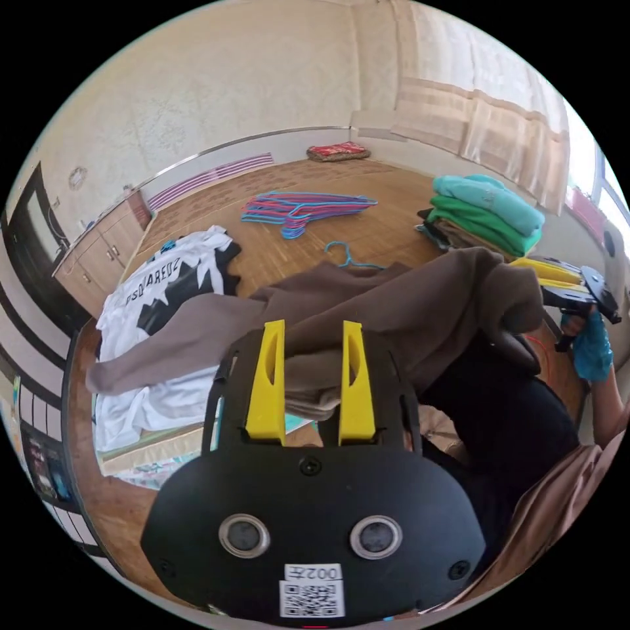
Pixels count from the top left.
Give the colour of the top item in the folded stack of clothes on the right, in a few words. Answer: light turquoise
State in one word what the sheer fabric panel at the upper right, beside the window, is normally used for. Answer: shading
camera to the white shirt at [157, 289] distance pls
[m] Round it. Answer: about 0.50 m
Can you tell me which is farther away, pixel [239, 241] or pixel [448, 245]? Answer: pixel [239, 241]
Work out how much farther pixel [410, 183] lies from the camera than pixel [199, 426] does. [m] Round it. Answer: about 0.75 m
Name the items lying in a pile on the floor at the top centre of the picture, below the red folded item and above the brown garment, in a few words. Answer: plastic clothes hangers
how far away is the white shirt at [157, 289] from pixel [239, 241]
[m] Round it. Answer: about 0.35 m
